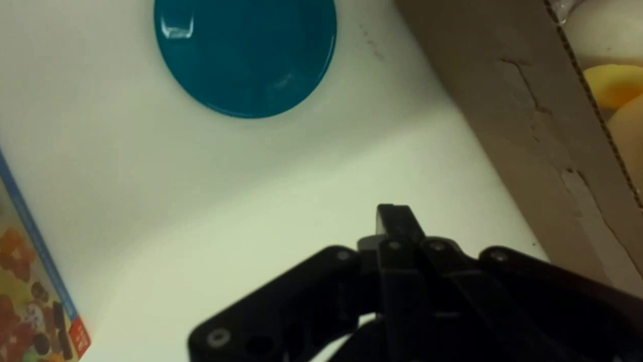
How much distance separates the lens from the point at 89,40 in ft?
0.701

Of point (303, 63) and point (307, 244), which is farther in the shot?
point (307, 244)

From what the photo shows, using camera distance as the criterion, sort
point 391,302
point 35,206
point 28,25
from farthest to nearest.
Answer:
point 35,206 → point 28,25 → point 391,302

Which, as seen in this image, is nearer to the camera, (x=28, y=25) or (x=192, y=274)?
(x=28, y=25)

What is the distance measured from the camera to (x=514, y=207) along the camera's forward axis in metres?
0.263

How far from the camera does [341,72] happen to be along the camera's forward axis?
22.9cm

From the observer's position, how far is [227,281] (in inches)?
10.43

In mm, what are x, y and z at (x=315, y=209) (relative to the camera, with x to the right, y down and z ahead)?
(-4, 19, 254)

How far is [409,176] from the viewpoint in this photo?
25.1 centimetres

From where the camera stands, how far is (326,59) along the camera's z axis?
219mm

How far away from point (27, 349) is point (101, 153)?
4.65 inches

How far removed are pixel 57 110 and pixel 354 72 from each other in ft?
0.585

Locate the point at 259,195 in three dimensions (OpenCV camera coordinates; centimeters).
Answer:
(-4.1, 0.9, 24.8)

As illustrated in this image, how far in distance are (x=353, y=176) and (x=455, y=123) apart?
75mm

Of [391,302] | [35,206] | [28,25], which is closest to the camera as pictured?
[391,302]

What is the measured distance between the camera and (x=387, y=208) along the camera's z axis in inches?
6.34

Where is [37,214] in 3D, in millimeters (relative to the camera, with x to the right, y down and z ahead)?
(-181, 21, 240)

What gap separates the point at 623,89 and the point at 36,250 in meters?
0.389

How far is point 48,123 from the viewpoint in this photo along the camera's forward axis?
0.736 feet

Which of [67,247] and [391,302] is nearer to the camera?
[391,302]

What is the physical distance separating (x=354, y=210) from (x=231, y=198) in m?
0.083

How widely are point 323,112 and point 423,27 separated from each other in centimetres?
7.5

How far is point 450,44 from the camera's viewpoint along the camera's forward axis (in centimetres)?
19.9
